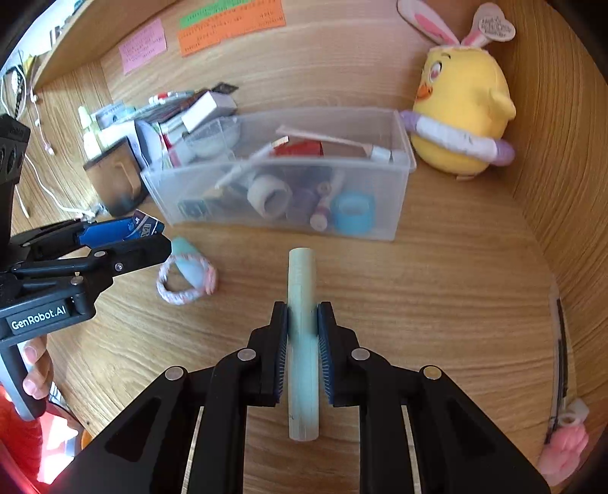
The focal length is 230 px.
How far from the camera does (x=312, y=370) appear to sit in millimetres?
101

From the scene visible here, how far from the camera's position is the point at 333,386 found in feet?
0.21

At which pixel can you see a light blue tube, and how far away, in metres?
[186,265], 0.182 metres

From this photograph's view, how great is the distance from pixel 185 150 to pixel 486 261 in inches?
13.80

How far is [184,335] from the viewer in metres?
0.16

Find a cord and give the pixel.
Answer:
(44, 185)

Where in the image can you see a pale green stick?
(301,281)

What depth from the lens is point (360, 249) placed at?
18.9cm

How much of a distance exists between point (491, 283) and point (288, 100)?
1.279ft

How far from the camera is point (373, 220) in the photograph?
17.9 centimetres

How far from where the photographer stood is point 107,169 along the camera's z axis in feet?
0.80

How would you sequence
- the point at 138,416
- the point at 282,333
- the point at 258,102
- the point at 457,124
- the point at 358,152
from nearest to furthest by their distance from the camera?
1. the point at 138,416
2. the point at 282,333
3. the point at 457,124
4. the point at 358,152
5. the point at 258,102

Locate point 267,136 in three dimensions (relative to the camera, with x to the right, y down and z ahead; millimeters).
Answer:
(-45, -164, 302)

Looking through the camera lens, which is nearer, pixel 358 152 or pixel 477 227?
pixel 477 227

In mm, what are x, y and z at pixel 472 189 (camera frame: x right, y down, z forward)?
(214, -77, 224)

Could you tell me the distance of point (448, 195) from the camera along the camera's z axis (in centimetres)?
22.1

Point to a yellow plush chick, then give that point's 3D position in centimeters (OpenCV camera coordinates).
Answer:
(462,122), at (16.4, -13.1, 16.7)

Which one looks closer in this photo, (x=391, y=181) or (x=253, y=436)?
(x=253, y=436)

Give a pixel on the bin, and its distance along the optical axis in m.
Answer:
[395,213], 0.167 m

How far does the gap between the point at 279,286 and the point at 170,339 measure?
0.10 meters

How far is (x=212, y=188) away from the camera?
197 mm

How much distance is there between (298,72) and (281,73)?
2.8 cm
